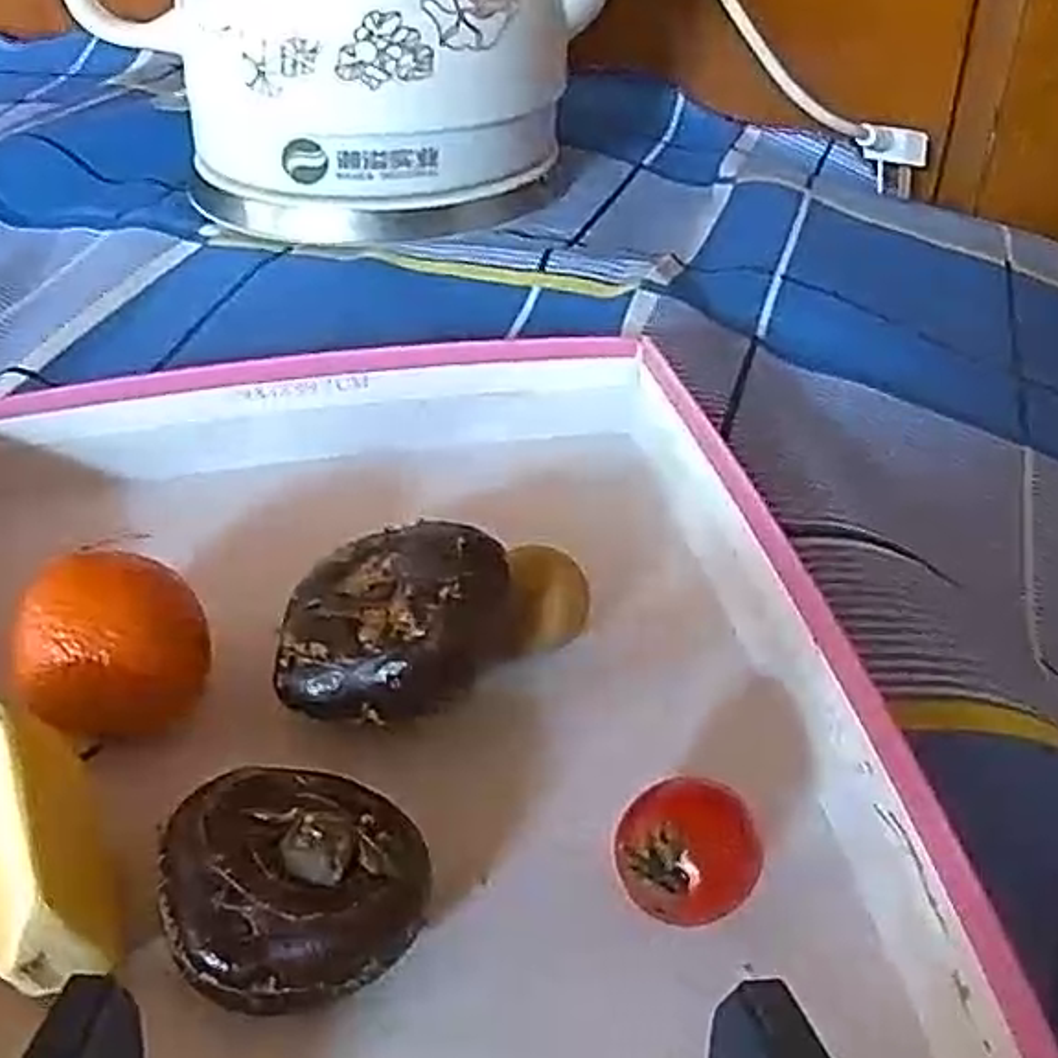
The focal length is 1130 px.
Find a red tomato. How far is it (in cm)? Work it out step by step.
Location: (689, 852)
Endpoints: (654, 782), (722, 919)
Size in pixels = √((722 - 654)² + (919 - 782)²) = 153 px
True size ≈ 2.6 cm
Distance from the camera = focal length · true size / size in pixels = 1130 · 2.6 / 153 = 19.2 cm
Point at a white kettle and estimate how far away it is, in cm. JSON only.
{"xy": [365, 24], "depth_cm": 33.4}
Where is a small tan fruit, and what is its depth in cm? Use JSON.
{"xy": [545, 593], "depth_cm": 22.9}
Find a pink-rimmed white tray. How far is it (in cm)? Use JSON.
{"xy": [819, 613], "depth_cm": 21.5}
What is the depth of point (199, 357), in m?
0.336
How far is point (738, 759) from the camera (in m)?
0.224
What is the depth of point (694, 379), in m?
0.306
